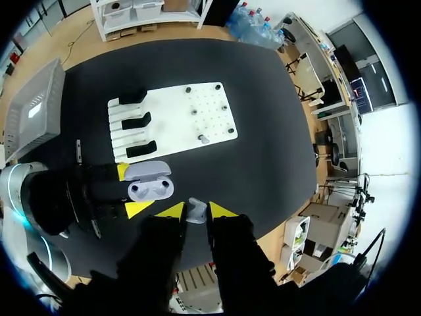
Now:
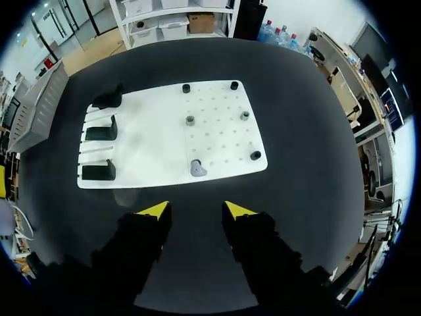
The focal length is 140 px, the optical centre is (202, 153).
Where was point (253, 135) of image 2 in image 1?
[229, 119]
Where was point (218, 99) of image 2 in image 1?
[208, 97]
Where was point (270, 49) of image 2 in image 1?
[243, 49]
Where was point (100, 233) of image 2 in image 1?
hidden
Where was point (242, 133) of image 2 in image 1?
[223, 118]
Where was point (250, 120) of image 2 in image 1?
[227, 110]
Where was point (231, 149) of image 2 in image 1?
[218, 127]
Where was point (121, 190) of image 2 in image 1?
[154, 159]
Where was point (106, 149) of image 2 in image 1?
[138, 134]
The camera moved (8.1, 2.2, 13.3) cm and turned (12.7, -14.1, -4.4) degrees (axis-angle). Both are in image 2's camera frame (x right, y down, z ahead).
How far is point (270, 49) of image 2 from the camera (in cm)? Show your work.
In image 1: (243, 49)
Lens distortion: too large to triangulate
Depth ≈ 27.8 cm
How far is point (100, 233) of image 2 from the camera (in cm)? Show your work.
In image 1: hidden, so can't triangulate
Depth ≈ 14.6 cm
